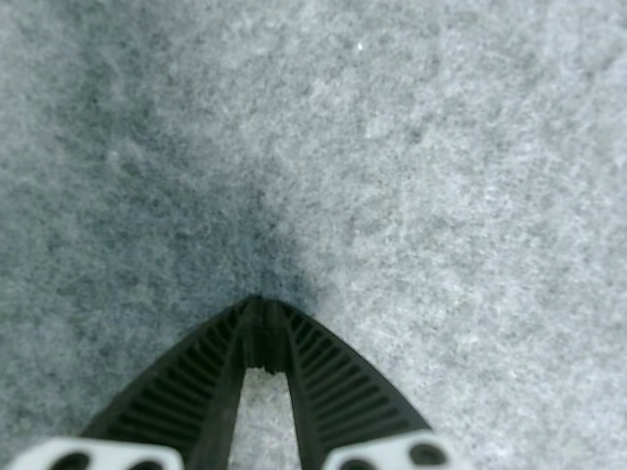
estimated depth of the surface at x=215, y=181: 137 millimetres.
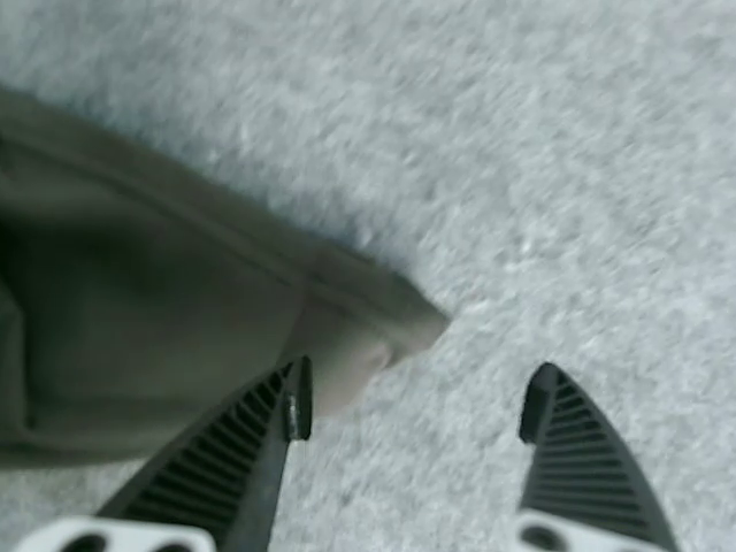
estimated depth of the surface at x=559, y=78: 194 millimetres.
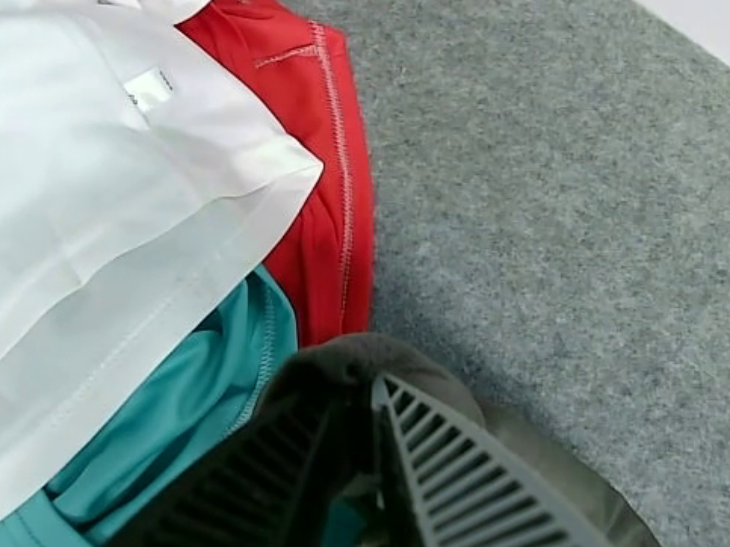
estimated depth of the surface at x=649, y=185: 338 millimetres.
